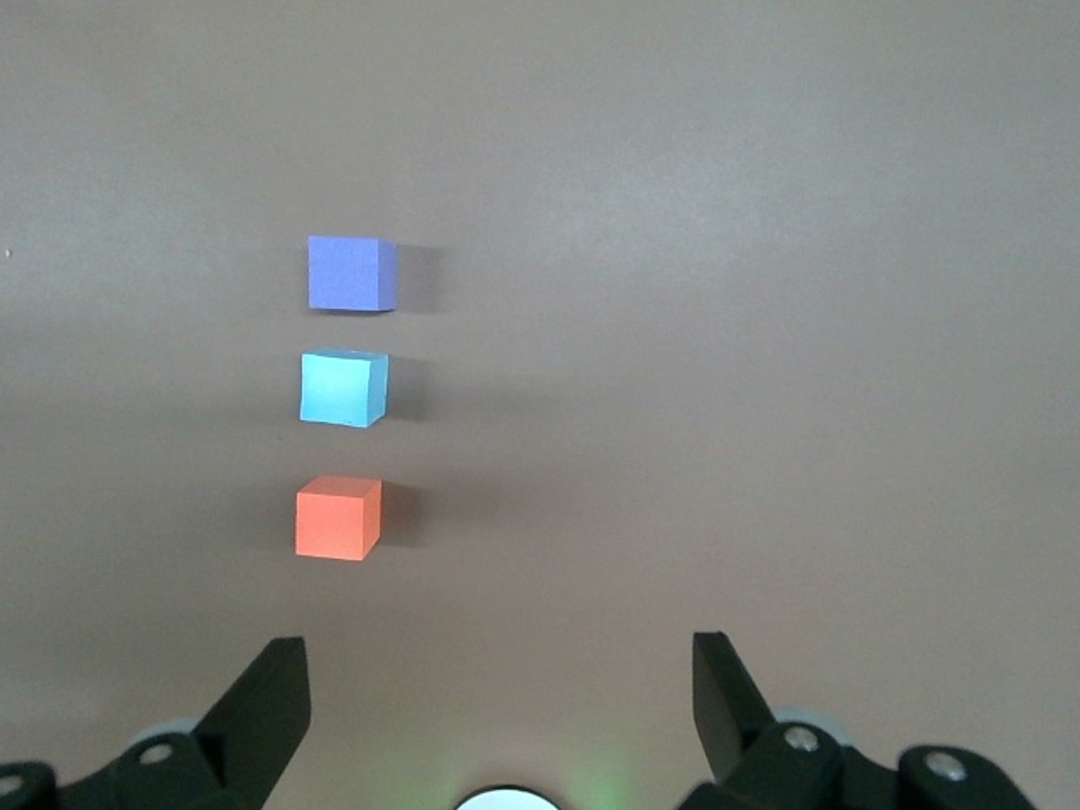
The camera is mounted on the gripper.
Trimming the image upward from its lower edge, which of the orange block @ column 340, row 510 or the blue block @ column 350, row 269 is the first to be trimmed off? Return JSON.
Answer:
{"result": "the orange block"}
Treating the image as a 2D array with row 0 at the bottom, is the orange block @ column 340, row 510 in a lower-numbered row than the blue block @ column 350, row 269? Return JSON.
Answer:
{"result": "yes"}
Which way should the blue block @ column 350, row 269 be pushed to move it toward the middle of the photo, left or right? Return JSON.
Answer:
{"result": "right"}
